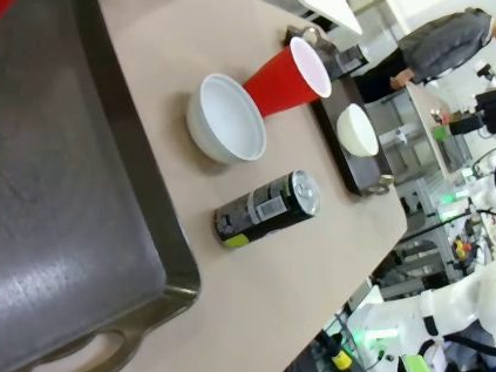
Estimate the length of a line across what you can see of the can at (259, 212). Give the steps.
True span ≈ 12.5 cm
Endpoints: (215, 230), (318, 188)
Span in pixels = √((318 - 215)² + (230 - 188)²) = 111 px
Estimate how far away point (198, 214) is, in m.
0.47
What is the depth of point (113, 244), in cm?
37.3
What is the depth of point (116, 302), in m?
0.35
